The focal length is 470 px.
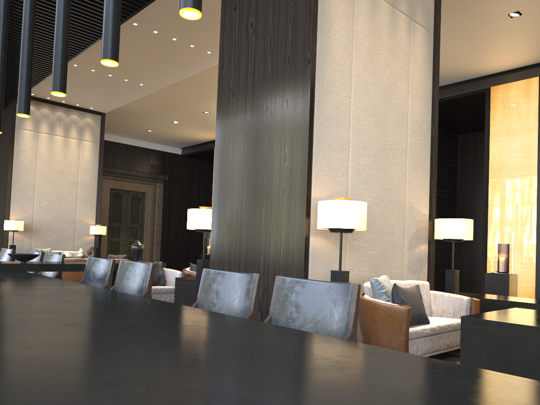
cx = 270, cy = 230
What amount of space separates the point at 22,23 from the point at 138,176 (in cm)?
1361

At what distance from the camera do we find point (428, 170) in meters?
5.10

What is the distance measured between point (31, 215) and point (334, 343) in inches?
430

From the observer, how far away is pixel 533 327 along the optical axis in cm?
295

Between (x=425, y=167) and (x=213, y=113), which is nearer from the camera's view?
(x=425, y=167)

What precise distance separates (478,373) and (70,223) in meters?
11.5

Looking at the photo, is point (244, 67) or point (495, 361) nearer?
point (495, 361)

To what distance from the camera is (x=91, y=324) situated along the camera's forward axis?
4.58 ft

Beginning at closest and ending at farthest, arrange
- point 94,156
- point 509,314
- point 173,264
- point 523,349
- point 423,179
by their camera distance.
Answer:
point 523,349
point 509,314
point 423,179
point 94,156
point 173,264

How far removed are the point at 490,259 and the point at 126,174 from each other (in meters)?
11.2

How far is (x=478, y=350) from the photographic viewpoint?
319 cm

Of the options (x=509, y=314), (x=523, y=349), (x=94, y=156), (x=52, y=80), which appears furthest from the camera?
(x=94, y=156)

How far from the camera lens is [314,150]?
3821mm

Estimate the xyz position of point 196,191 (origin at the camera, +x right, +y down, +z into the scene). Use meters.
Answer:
(-2.72, -1.42, 17.26)

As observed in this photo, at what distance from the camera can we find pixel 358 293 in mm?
1802

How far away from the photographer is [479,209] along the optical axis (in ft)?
38.8

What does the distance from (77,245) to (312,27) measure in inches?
365

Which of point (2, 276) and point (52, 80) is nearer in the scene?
point (52, 80)

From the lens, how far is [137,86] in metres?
9.66

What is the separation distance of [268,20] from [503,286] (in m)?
6.20

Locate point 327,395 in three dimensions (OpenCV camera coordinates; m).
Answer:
(0.10, 0.28, 0.80)

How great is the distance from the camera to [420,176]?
16.3 ft

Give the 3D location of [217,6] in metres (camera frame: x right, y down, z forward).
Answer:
(-0.72, -3.03, 6.32)
